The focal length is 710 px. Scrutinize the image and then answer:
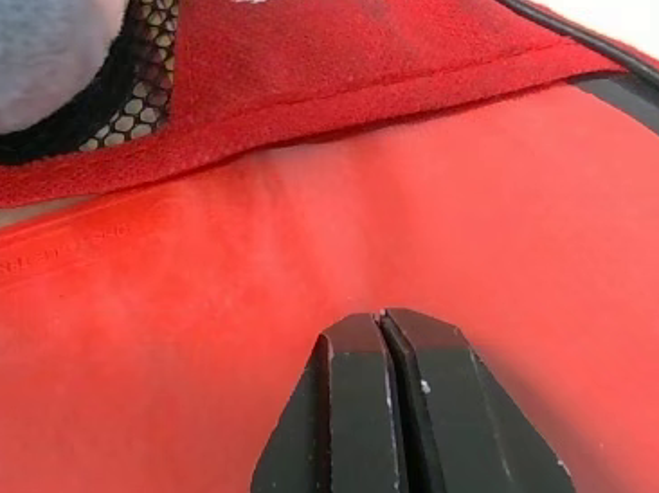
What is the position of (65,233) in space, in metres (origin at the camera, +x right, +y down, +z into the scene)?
(-0.042, -0.002, 0.112)

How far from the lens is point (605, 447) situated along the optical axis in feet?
0.30

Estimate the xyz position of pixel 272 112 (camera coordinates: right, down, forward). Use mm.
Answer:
(-10, -22, 120)

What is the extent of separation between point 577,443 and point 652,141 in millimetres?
58

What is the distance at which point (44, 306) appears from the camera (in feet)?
0.35

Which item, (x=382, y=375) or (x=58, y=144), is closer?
(x=382, y=375)

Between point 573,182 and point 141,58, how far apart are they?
0.07 metres

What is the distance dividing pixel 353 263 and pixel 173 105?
4.2 cm

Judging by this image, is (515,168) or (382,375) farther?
(515,168)

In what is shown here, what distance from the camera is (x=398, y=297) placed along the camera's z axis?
0.10 m

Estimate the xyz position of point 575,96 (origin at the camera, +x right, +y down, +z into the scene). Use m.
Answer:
(0.044, -0.027, 0.129)

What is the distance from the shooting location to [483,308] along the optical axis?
10.4cm

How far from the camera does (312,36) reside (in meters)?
0.13

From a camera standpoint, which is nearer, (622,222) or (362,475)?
(362,475)

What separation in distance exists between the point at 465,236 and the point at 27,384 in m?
0.07

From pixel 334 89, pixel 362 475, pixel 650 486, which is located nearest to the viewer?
pixel 362 475

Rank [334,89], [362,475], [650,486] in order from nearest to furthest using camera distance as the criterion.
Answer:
[362,475] < [650,486] < [334,89]

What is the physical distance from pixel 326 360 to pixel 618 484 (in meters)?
0.04

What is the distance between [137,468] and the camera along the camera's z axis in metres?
0.09

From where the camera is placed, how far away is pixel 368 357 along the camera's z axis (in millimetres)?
77

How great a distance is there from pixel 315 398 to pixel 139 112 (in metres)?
0.07

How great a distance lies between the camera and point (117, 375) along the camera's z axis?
10.0cm

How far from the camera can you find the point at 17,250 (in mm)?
110
